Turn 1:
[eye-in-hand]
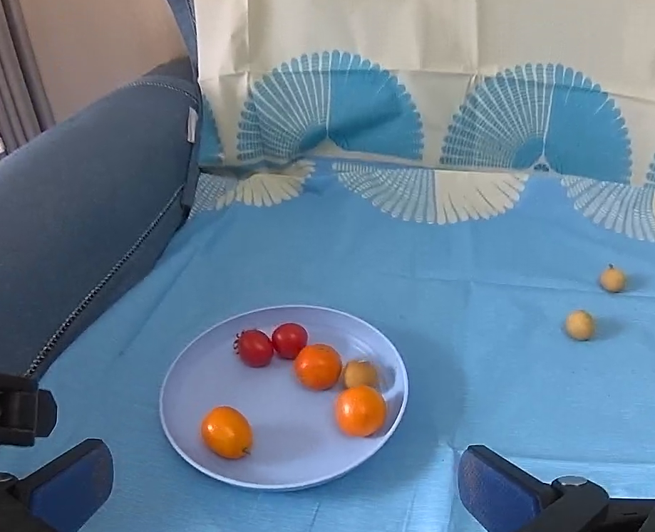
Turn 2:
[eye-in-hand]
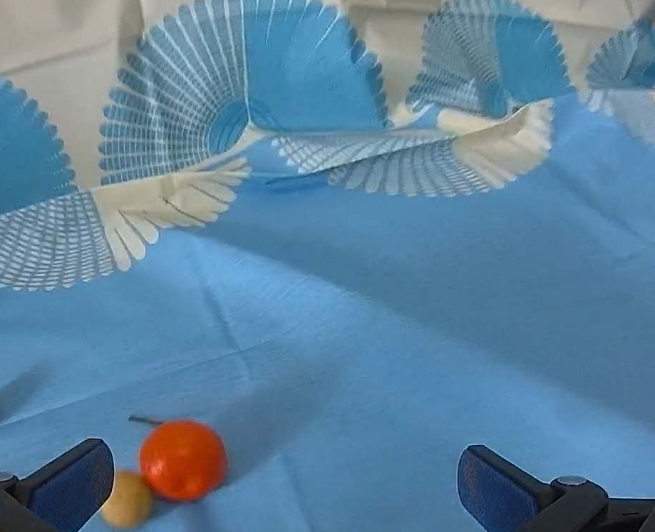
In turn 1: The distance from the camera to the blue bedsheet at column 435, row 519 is 322 millimeters.
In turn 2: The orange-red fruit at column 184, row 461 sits 206 millimeters from the camera.
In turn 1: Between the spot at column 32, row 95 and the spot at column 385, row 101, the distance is 783 millimeters.
